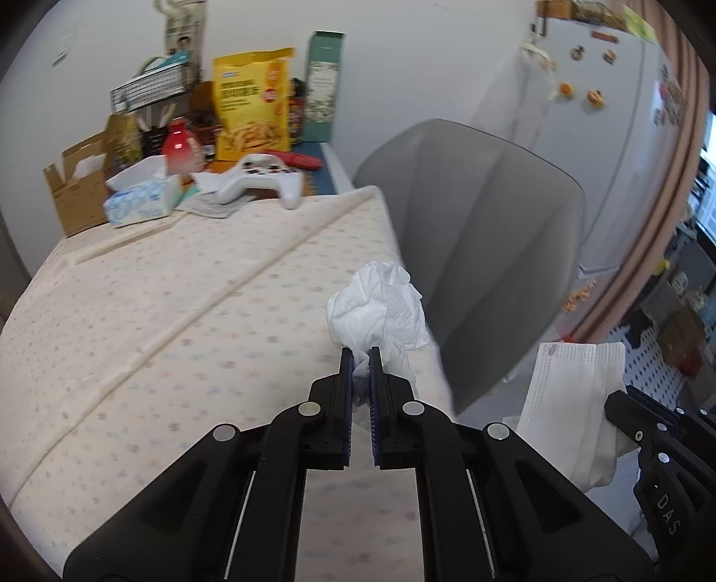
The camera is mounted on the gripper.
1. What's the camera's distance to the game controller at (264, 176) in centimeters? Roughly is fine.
roughly 41 cm
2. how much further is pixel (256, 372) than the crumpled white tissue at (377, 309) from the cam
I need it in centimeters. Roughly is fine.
roughly 9 cm
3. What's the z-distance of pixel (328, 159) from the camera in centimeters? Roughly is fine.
roughly 63 cm
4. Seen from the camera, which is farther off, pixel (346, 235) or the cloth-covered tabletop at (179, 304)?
pixel (346, 235)
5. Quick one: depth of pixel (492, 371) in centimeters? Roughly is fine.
roughly 42 cm
